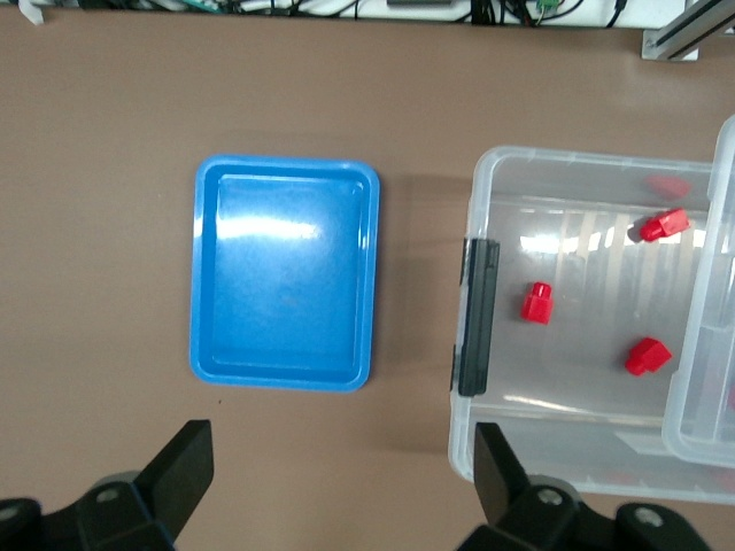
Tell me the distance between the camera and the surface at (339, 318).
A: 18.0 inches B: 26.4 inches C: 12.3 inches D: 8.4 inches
B: 26.4 inches
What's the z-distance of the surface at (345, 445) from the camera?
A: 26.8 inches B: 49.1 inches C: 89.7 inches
A: 26.8 inches
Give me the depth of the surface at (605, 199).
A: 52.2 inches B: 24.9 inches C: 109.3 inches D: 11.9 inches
B: 24.9 inches
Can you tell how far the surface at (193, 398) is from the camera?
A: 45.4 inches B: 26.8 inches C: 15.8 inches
B: 26.8 inches
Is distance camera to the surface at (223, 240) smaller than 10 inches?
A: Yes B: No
B: No
